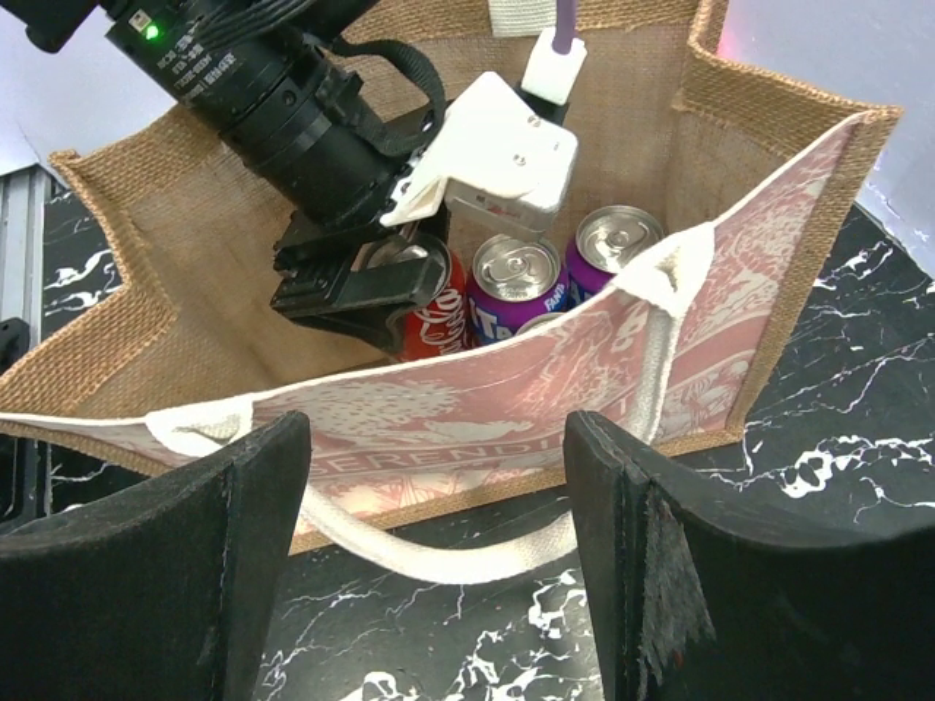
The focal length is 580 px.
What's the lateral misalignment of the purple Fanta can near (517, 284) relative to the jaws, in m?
Best guess: 0.041 m to the right.
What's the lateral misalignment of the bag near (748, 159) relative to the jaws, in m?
Best guess: 0.124 m to the right.
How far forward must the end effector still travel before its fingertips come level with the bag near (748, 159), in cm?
About 12.4 cm, forward only.
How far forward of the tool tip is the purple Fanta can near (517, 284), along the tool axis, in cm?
17.4 cm more.
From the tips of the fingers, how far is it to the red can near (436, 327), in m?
It measures 0.198 m.
